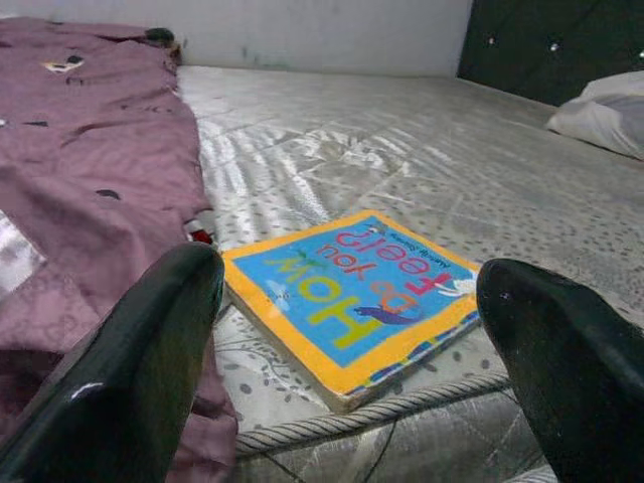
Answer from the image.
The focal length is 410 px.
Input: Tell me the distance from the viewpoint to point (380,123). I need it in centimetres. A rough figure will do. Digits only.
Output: 85
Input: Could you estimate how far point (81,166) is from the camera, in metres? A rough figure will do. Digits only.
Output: 0.43
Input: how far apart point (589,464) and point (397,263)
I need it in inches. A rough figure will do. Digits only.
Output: 11
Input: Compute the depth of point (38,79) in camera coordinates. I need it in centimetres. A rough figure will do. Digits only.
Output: 77
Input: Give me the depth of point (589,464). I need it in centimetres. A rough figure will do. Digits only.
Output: 7
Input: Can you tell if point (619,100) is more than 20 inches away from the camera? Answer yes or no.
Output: Yes.
